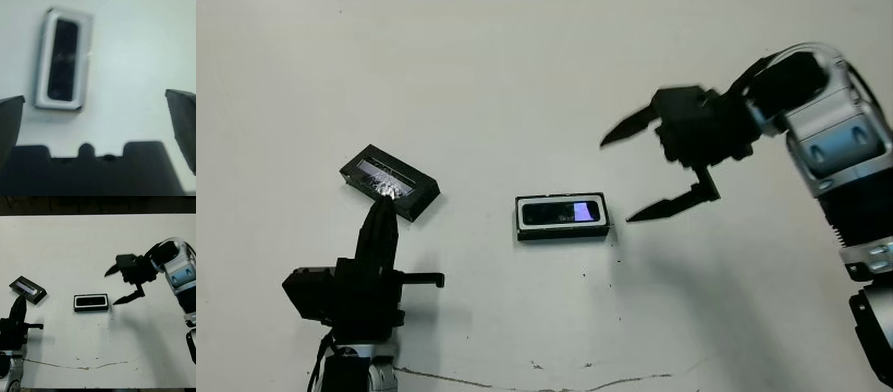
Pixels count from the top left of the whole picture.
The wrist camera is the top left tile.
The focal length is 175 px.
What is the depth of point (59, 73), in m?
0.171
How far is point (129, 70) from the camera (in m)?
0.215
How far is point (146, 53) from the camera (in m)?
0.225
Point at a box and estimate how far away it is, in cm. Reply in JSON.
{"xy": [45, 78], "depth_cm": 16.5}
